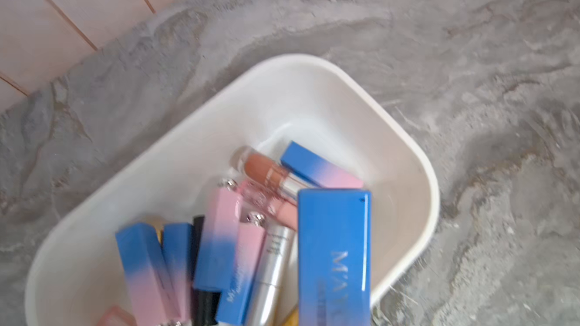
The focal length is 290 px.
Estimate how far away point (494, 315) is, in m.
0.233
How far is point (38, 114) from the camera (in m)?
0.267
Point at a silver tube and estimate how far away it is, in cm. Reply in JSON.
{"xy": [276, 251], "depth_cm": 22.5}
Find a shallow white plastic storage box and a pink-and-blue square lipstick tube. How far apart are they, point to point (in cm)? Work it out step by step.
Shallow white plastic storage box: pixel (296, 99), depth ≈ 24.0 cm
Pink-and-blue square lipstick tube: pixel (334, 211), depth ≈ 7.8 cm
Gap in the image plane ≈ 8.8 cm
Depth gap = 24.0 - 7.8 = 16.2 cm
Straight-line distance = √(gap in the image plane² + depth gap²) = √(8.8² + 16.2²) = 18.4 cm
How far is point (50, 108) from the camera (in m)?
0.268
